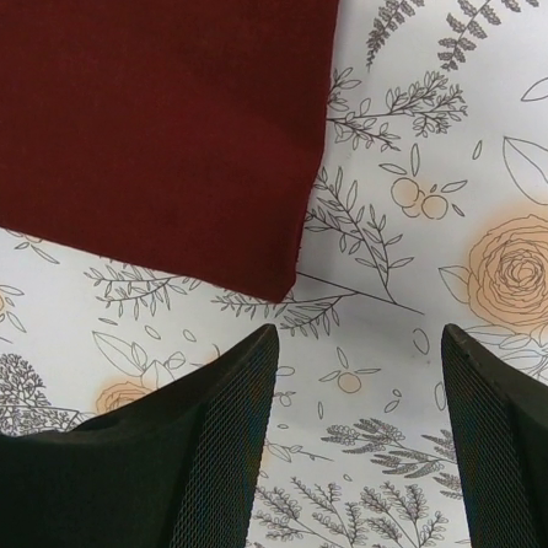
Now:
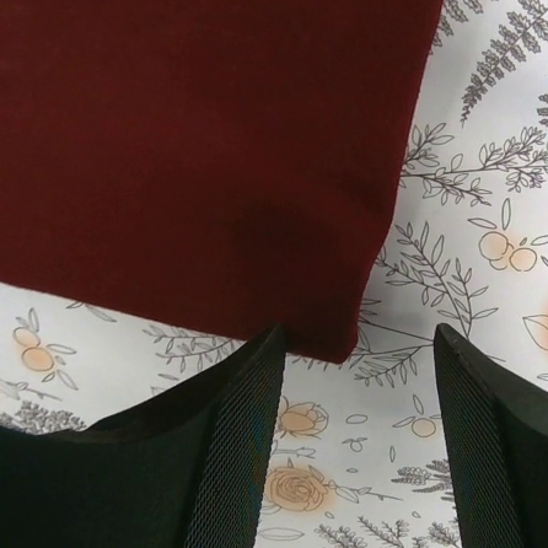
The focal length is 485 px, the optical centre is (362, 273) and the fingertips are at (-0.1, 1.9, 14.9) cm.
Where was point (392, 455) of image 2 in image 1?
[320, 411]
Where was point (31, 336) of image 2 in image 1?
out of view
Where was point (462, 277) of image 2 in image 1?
[377, 224]
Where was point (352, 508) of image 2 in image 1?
[284, 467]
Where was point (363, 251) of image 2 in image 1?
[296, 190]
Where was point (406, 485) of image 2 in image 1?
[335, 445]
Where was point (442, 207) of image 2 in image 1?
[354, 151]
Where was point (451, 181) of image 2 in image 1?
[361, 125]
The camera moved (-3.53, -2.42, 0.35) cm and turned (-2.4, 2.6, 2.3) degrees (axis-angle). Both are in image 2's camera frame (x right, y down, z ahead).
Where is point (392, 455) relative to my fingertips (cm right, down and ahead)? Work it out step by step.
In image 1: (320, 411)
Lens distortion: small
With the camera's turn undone = (320, 411) rotated by (2.4, -2.6, -2.3) degrees = (303, 392)
Shift in x = 303 - 392 = -89 px
Pixels from centre = 303 - 362 = -59 px
Depth = (focal length × move right - pixels from centre × move ahead) / shift = (485 × (-3.53) - (-59) × 0.35) / (-89) = (-1712.05 - (-20.65)) / (-89) = -1691.4 / (-89) = 19.0 cm
Right of the camera = (x - centre x) × depth / focal length = (392 - 362) × 19.0 / 485 = 1.2 cm
Down from the camera = (y - centre y) × depth / focal length = (455 - 273) × 19.0 / 485 = 7.1 cm
From the fingertips = (right, down, depth) - fingertips = (1.2, 7.1, 19.0) - (-0.1, 1.9, 14.9) = (1.3, 5.2, 4.1) cm
Between the fingers? no
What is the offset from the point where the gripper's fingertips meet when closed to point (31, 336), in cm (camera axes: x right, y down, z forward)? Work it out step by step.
In image 1: out of view, so can't triangulate
Depth by eye ≈ 18.0 cm
Right of the camera ≈ -12.5 cm
Down from the camera ≈ 2.4 cm
From the fingertips = (right, down, depth) - fingertips = (-12.5, 2.4, 18.0) - (-0.1, 1.9, 14.9) = (-12.4, 0.5, 3.1) cm
Between the fingers? no
